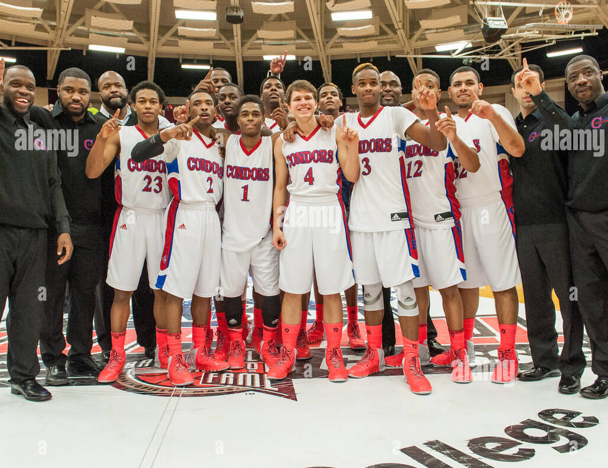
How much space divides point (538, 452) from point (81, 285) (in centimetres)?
317

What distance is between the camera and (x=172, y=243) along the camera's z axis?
3608mm

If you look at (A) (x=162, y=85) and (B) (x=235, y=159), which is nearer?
(B) (x=235, y=159)

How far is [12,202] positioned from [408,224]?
257 cm

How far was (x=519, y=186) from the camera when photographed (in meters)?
3.45

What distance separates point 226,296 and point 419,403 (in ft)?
5.47

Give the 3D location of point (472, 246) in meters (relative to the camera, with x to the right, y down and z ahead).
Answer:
(1.25, 0.09, 3.66)

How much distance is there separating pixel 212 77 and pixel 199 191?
5.84 ft

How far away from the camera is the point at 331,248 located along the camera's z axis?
354cm

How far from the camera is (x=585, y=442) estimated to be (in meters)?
2.33

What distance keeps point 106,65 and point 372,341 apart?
15.7 metres

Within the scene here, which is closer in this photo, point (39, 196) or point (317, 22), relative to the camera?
point (39, 196)

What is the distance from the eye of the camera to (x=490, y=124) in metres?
3.72

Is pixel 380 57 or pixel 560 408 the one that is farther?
pixel 380 57

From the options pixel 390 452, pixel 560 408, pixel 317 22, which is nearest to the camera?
pixel 390 452

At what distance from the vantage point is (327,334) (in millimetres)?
3625

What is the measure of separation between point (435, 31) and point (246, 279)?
13.8m

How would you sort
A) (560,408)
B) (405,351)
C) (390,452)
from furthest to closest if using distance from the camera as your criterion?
1. (405,351)
2. (560,408)
3. (390,452)

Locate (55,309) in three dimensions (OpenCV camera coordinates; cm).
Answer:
(-182, 56, 364)

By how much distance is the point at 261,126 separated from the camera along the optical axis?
398cm

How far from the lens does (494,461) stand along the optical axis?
2150mm

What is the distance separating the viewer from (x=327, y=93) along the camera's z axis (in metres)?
4.17

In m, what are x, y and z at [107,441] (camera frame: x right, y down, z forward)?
(-0.97, 1.02, 2.43)
